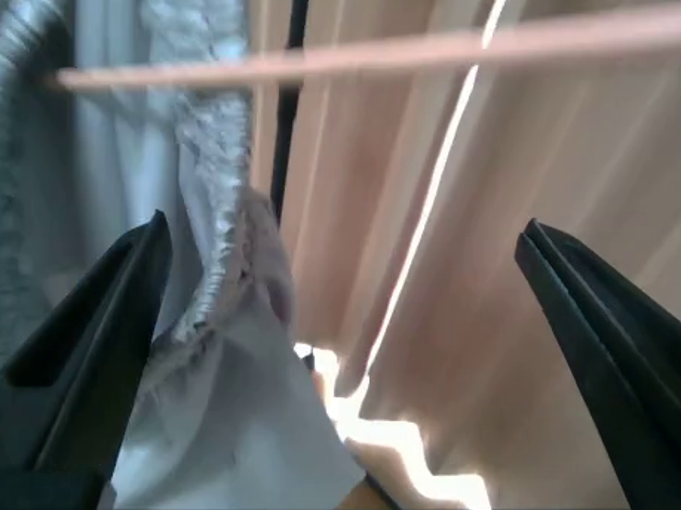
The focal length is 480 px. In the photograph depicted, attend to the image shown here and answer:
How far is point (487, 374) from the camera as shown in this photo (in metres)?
0.834

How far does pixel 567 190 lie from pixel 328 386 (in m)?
0.752

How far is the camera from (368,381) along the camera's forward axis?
3.533 ft

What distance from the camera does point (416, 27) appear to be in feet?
1.963

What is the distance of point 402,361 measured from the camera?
961 millimetres

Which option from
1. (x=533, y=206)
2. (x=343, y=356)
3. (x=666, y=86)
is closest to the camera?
(x=666, y=86)

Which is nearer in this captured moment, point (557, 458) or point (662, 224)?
point (662, 224)

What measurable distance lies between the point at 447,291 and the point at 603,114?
13.54 inches

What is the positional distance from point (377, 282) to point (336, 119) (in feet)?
1.034

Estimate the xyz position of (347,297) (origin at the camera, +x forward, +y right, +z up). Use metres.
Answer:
(0.956, 0.013, -0.084)

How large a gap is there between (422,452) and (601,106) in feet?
2.613

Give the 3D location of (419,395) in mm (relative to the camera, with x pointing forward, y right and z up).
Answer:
(992, 159, -287)

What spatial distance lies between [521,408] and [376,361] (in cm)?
30.3

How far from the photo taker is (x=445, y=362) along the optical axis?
89.0 cm

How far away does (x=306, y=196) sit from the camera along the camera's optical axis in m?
0.896

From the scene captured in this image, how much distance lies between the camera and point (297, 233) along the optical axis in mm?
963

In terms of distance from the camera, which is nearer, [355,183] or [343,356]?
[355,183]

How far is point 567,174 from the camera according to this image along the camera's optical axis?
0.593m

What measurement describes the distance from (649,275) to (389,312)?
1.457 feet

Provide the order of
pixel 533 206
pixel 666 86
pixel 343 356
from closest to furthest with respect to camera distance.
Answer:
pixel 666 86, pixel 533 206, pixel 343 356

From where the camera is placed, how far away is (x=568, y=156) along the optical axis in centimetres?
58.0

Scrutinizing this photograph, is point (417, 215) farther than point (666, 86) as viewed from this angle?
Yes

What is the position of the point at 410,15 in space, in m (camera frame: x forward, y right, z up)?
(0.586, 0.083, 0.289)
